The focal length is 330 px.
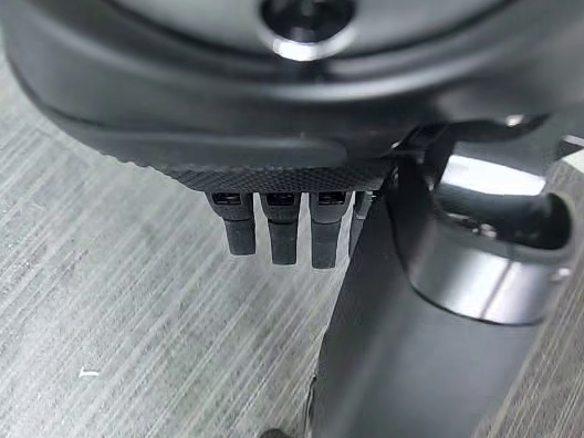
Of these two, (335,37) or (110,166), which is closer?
(335,37)

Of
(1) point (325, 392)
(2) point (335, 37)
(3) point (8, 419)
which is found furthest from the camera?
(3) point (8, 419)

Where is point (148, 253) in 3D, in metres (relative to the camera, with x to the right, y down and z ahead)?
(-0.252, 0.063, 0.598)

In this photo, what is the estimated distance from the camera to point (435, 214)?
5.6 cm

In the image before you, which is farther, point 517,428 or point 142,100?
point 517,428

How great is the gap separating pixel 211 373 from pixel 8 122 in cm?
59.2

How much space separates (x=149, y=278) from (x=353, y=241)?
1.651 feet

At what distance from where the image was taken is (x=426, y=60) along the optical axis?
47 millimetres

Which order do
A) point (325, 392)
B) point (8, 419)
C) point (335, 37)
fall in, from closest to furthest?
1. point (335, 37)
2. point (325, 392)
3. point (8, 419)

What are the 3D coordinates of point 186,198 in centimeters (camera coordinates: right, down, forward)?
(-19.4, -3.6, 63.3)

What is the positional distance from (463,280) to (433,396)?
27mm

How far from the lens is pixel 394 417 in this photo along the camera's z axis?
0.068 meters

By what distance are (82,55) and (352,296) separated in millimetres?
64

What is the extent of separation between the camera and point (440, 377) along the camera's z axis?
60 millimetres

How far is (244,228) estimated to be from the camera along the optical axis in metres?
0.149

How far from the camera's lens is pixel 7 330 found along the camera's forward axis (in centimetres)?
54.9

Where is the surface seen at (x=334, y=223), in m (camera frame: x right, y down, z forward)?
(0.019, 0.002, 0.145)

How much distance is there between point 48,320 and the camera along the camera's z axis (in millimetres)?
557

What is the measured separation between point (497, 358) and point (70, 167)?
2.431ft

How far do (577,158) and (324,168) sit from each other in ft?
2.832

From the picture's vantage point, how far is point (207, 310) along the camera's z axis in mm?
573

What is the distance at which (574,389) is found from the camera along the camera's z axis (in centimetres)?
58.5

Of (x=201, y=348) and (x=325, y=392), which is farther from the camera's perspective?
(x=201, y=348)
